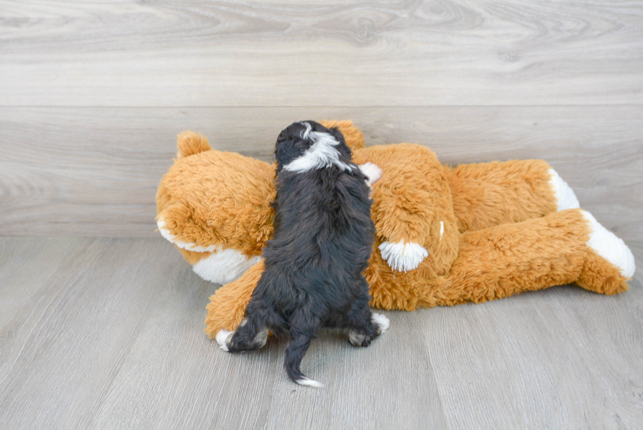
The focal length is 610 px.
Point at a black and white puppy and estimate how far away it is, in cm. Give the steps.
Location: (313, 251)
Edges: (297, 383), (329, 129)
Apparent size = √((329 − 297)² + (383 − 129)²) = 256 px
Physical size ≈ 26.6 cm
Depth = focal length × physical size ÷ apparent size = 610 × 26.6 ÷ 256 = 63.4 cm
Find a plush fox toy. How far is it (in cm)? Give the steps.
Location: (409, 219)
Edges: (159, 213), (628, 249)
Apparent size = √((628 − 159)² + (249 − 213)²) = 470 px
Physical size ≈ 55.8 cm
Depth = focal length × physical size ÷ apparent size = 610 × 55.8 ÷ 470 = 72.4 cm
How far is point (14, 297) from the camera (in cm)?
78.0
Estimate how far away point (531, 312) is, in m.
0.725
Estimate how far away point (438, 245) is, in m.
0.717
